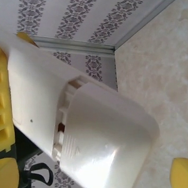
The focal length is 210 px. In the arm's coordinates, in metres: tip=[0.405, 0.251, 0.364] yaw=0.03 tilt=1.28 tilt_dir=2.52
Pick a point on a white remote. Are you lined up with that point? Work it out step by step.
White remote: at (55, 108)
Spot straight below the gripper: (94, 168)
Gap right in the image ≈ -0.004 m
Gap up in the image ≈ 0.027 m
Image right, in the arm's axes = (cos(yaw), sin(yaw)) = (cos(0.03), sin(0.03)) = (1.000, 0.030)
Image up, in the arm's axes = (-sin(yaw), cos(yaw)) = (-0.030, 1.000)
Move = gap right * image right + gap up * image up = -0.004 * (1.000, 0.030) + 0.027 * (-0.030, 1.000) = (-0.005, 0.027) m
Target = tip + move = (0.405, 0.251) + (-0.005, 0.027) = (0.400, 0.278) m
Length of the move = sqrt((-0.005)^2 + 0.027^2) = 0.027 m
Lined up (within 0.02 m)? 0.027 >= 0.02, so no
